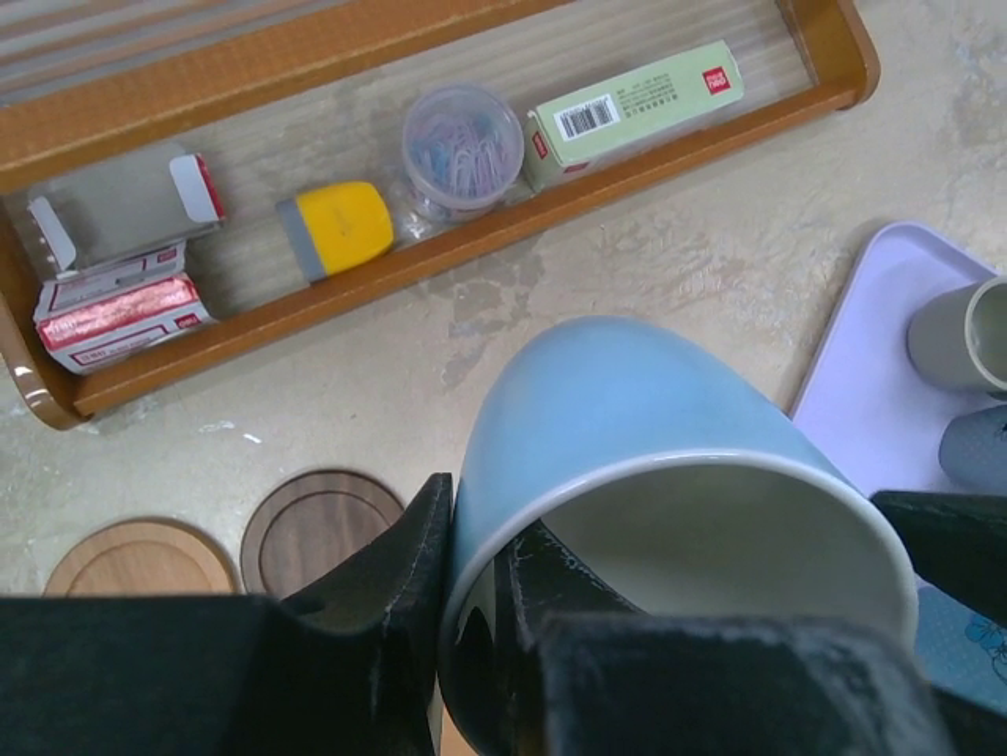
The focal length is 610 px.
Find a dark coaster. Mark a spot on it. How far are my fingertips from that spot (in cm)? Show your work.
Where the fingertips would meet: pixel (477, 486), depth ≈ 14.8 cm
Dark coaster: pixel (323, 515), depth ≈ 32.1 cm
Forward = object depth - fingertip depth = 32.1 - 14.8 = 17.3 cm
Right of the fingertips ≈ -9.1 cm
Down from the fingertips ≈ 4.5 cm
Total distance = √(forward² + right² + down²) = √(17.3² + (-9.1)² + 4.5²) = 20.1 cm
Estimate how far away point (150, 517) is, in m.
0.311
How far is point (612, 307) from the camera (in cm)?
36.4
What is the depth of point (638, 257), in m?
0.369
